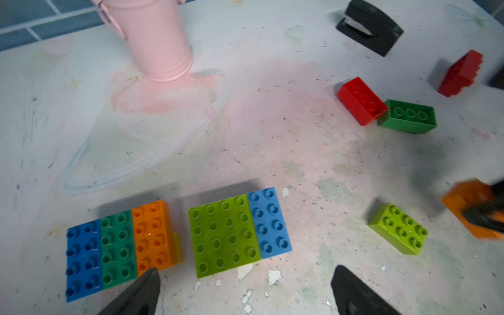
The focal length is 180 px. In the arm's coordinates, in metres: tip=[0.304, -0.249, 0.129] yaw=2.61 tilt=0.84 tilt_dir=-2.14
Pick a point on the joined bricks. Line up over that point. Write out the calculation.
Joined bricks: at (226, 231)
Where the gripper would land: (243, 256)
Offset right in the picture ≈ -0.016 m
Offset up in the picture ≈ 0.022 m
Picture right, in the arm's axes = (cos(yaw), sin(yaw)) = (cos(2.61), sin(2.61)) = (-0.862, 0.507)
Picture up, in the arm's axes = (-sin(yaw), cos(yaw)) = (-0.507, -0.862)
Move = offset right × picture right + offset up × picture up = -0.016 × (-0.862, 0.507) + 0.022 × (-0.507, -0.862) = (0.003, -0.027) m
Goal = tip + move = (0.304, -0.249) + (0.003, -0.027) = (0.307, -0.276) m
Length of the move = √(0.003² + (-0.027)²) = 0.027 m
Already lined up (within 0.02 m)? 0.027 ≥ 0.02, so no
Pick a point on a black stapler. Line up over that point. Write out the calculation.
Black stapler: at (371, 26)
Where the gripper would land: (243, 256)
Offset right in the picture ≈ 0.207 m
Offset up in the picture ≈ 0.318 m
Picture right, in the arm's axes = (cos(yaw), sin(yaw)) = (cos(2.61), sin(2.61)) = (-0.862, 0.507)
Picture up, in the arm's axes = (-sin(yaw), cos(yaw)) = (-0.507, -0.862)
Move = offset right × picture right + offset up × picture up = 0.207 × (-0.862, 0.507) + 0.318 × (-0.507, -0.862) = (-0.340, -0.169) m
Goal = tip + move = (0.304, -0.249) + (-0.340, -0.169) = (-0.036, -0.418) m
Length of the move = √((-0.340)² + (-0.169)²) = 0.380 m
Already lined up (within 0.02 m)? 0.380 ≥ 0.02, so no
